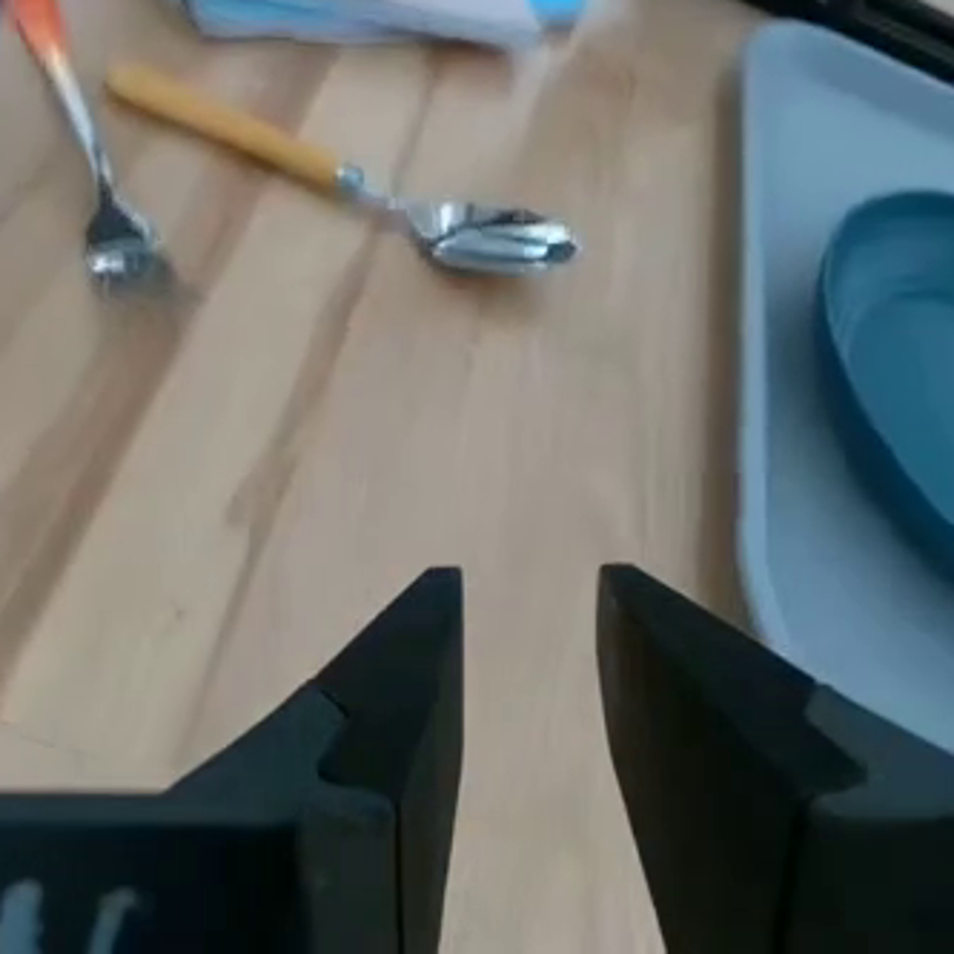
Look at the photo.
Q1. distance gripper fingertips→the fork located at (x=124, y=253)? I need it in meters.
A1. 0.236 m

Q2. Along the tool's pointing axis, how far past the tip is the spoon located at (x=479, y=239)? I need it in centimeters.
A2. 25.2 cm

